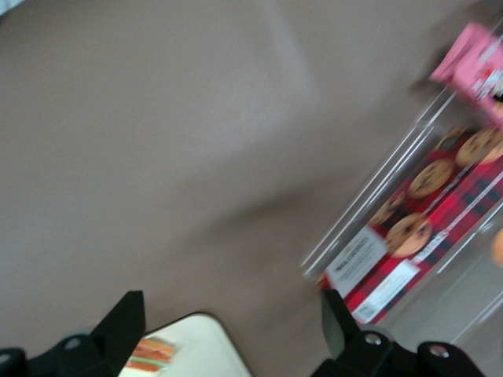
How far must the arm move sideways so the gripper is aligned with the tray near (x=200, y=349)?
left: 7.0 cm
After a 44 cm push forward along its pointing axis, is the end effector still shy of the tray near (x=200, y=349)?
no
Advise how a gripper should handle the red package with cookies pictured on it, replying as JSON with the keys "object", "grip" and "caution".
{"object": "red plaid cookie package", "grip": "close gently across its narrow side", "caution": "avoid squeezing hard, as the contents may be crushed, and keep clear of the clear container's walls"}
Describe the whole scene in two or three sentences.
A plain greyish-beige surface fills most of the view, with two black gripper fingers at the bottom edge. On the right, a clear plastic container holds a red plaid package with pictures of cookies, and a pink packet is near the top right corner. At the bottom, a pale, rounded-corner item with a sandwich-like picture or object on it is partly in view, and the image is slightly blurred.
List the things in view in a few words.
Red cookie package, clear container, pink packet, pale rounded item with sandwich-like stripes, black gripper fingers
